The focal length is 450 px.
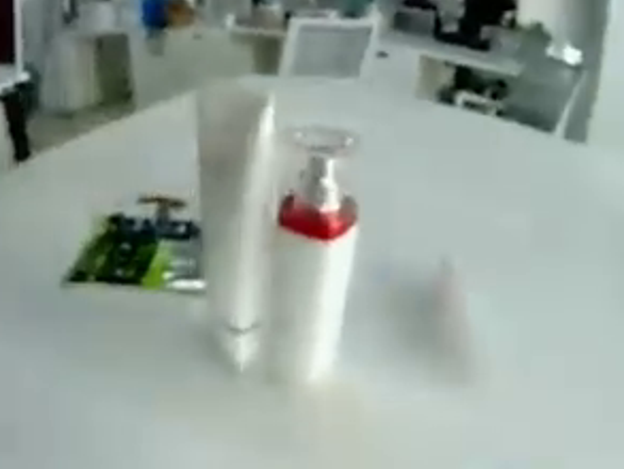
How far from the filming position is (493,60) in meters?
2.49

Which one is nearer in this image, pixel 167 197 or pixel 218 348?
pixel 218 348

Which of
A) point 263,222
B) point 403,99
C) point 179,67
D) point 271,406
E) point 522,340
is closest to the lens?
point 263,222

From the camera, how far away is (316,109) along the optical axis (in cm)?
90.7

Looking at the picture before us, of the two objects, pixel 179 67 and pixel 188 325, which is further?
pixel 179 67

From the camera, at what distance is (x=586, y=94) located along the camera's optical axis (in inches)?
88.75

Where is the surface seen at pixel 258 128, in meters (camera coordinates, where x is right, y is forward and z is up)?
(-0.025, 0.219, 0.052)

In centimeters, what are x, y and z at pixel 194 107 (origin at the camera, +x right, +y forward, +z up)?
(-23.5, 89.6, 26.9)

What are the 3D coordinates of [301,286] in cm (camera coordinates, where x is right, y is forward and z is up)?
(-0.6, 24.6, -2.8)

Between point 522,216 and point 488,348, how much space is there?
28.5 centimetres

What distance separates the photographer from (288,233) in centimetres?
23.5

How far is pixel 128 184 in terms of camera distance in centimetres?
55.1

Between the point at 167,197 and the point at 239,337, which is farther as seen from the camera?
the point at 167,197

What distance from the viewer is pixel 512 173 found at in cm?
70.1

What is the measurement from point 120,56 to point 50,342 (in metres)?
3.55

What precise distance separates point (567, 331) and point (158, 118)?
2.518 feet

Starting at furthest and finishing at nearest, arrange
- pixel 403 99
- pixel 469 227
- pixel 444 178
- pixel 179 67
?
pixel 179 67, pixel 403 99, pixel 444 178, pixel 469 227

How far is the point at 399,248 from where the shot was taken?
45.9 cm

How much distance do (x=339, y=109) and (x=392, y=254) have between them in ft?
1.81

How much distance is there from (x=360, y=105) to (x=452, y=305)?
2.247 ft

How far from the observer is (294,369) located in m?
0.28

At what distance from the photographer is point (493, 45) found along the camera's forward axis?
3160mm

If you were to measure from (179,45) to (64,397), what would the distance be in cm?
285.4
